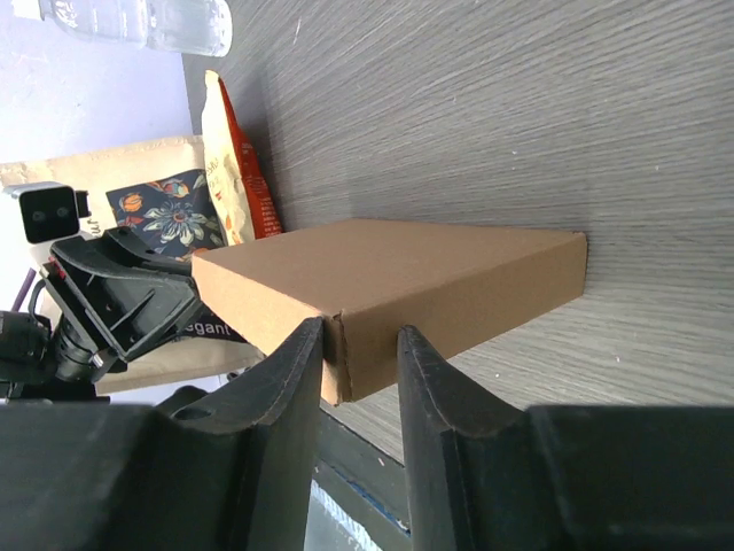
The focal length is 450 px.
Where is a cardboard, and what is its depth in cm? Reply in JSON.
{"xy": [465, 284], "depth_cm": 16.4}
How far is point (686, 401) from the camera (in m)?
0.179
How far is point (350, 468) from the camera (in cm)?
45.0
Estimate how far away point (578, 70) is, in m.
0.194
